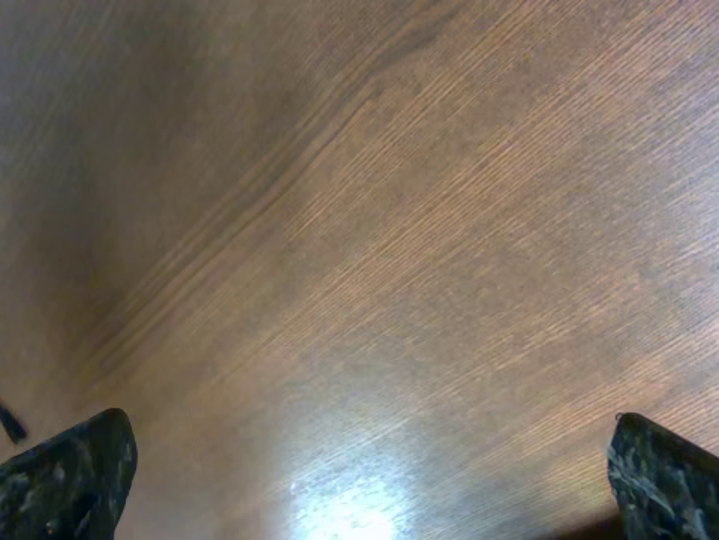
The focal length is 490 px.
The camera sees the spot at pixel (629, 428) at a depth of 8.8 cm.
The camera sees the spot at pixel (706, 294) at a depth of 25.8 cm.
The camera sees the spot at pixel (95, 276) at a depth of 42.2 cm.
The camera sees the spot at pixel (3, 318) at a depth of 48.5 cm.
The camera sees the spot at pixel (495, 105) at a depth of 27.0 cm.
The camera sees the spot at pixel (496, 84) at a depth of 26.6 cm.
